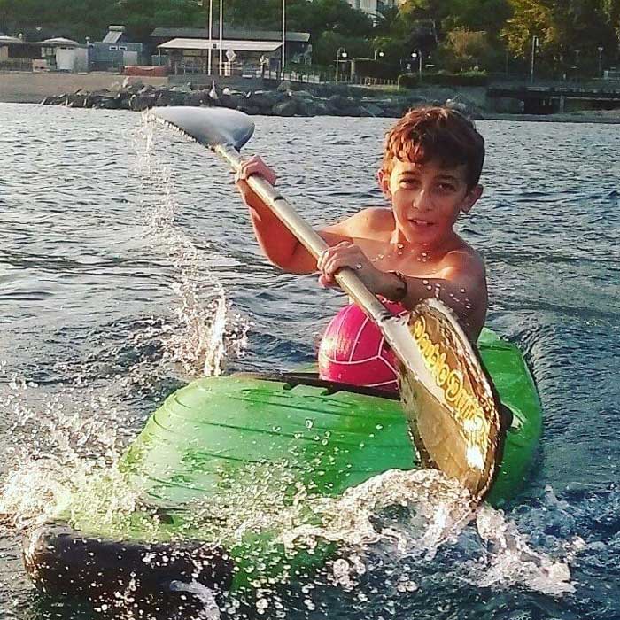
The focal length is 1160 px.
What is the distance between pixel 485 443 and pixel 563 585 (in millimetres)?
713

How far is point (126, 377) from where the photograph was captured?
543 cm

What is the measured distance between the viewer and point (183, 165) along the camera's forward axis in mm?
17094

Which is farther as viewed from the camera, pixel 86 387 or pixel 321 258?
pixel 86 387

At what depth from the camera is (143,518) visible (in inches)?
125

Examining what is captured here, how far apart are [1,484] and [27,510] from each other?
0.34m

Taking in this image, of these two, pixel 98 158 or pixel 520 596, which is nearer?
pixel 520 596

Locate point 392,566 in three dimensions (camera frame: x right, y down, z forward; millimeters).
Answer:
(241, 745, 3365)

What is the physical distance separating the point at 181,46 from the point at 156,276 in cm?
5711

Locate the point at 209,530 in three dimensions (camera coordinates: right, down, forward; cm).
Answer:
(-27, 60, 316)

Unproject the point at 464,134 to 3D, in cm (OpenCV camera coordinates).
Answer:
(50, -57, 375)

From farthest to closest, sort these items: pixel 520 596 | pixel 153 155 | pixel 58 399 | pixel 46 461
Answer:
pixel 153 155 → pixel 58 399 → pixel 46 461 → pixel 520 596

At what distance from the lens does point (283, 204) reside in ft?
12.8

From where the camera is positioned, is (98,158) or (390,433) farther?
(98,158)

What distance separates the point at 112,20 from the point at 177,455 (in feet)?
239

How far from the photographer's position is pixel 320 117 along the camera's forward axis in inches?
1602

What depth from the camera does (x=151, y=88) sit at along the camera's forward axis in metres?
46.9

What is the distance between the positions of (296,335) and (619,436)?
2.26 meters

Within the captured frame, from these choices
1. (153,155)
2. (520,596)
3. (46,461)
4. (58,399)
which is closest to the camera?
(520,596)

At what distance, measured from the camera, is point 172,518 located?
320 cm

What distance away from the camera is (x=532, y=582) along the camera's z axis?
11.1 ft

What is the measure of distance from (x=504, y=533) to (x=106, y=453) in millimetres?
1603

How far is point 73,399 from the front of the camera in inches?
199
